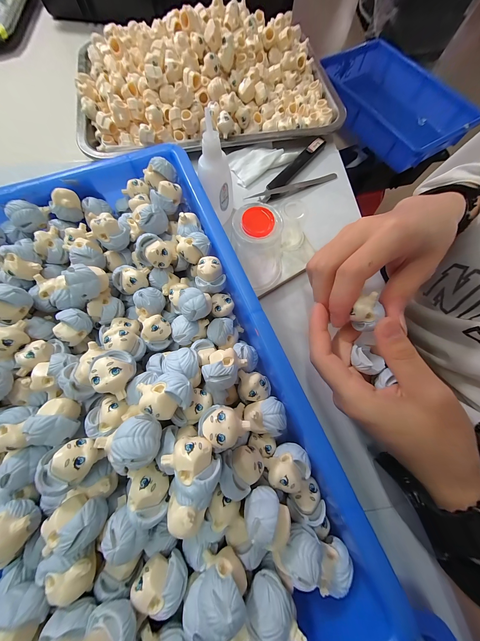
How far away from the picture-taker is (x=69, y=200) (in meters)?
0.17

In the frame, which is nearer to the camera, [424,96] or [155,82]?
[155,82]

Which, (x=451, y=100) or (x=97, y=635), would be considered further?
(x=451, y=100)

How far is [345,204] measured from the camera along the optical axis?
25.3 cm

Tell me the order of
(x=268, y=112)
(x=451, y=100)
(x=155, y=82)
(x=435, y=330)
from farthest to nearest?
1. (x=451, y=100)
2. (x=268, y=112)
3. (x=155, y=82)
4. (x=435, y=330)

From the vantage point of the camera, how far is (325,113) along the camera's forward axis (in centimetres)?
27.5

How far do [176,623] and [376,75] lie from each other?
1.04 metres

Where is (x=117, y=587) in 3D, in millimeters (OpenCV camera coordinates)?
(-68, 148, 113)

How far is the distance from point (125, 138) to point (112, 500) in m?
0.36

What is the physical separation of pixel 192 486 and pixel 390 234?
0.18 m

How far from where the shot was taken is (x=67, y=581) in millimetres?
102

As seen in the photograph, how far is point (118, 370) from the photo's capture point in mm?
115

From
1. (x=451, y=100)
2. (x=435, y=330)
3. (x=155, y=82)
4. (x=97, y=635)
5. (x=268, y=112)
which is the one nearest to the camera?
(x=97, y=635)

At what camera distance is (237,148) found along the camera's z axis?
10.39 inches

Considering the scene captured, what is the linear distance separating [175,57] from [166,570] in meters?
0.48

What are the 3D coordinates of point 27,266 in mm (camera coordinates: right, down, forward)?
(-165, -42, 159)

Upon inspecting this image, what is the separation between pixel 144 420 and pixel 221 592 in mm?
85

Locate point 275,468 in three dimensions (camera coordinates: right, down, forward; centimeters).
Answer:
(2.1, 8.8, 12.1)

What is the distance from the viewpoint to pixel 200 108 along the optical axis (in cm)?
25.1

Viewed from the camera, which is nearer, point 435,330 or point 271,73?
point 435,330

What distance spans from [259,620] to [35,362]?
0.19 meters

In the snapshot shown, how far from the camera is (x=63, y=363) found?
13.5cm

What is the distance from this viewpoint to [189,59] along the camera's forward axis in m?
0.25
